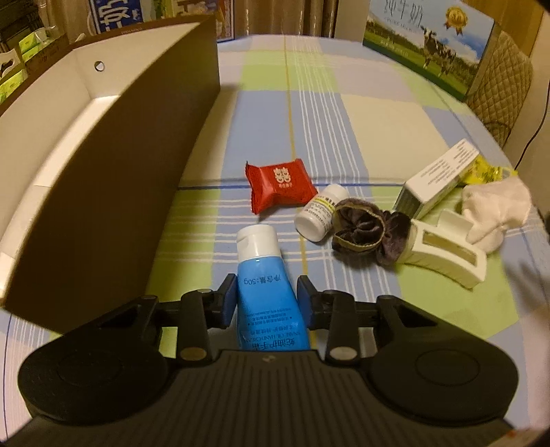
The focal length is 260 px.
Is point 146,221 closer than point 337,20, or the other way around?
point 146,221

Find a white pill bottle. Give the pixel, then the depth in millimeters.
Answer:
(319,213), 188 millimeters

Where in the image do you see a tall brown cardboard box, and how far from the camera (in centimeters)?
[113, 171], 12.2 centimeters

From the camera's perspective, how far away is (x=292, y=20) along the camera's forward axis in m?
1.06

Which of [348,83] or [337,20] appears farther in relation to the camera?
[337,20]

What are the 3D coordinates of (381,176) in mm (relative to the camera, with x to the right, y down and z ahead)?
(116, -43, 245)

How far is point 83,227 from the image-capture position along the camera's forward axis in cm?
10.0

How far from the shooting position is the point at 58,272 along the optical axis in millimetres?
82

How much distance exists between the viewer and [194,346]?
6.2cm

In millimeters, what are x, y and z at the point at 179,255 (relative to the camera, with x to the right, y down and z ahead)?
(-71, 29, 193)

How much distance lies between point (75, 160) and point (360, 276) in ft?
0.65

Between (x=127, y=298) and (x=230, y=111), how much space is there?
0.24m

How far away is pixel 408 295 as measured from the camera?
0.18 m

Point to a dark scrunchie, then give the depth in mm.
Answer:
(367, 230), 167 mm

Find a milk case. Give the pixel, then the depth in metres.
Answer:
(426, 45), 0.352 metres

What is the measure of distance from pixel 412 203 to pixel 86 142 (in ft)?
0.77

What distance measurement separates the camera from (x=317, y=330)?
15.5 cm

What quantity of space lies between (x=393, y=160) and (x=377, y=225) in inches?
5.40

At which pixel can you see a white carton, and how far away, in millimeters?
(437,179), 192 millimeters

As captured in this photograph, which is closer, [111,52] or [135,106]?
[135,106]

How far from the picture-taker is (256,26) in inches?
44.34

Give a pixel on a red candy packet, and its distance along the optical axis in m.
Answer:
(280,185), 0.208 m

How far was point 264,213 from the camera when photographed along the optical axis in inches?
8.57
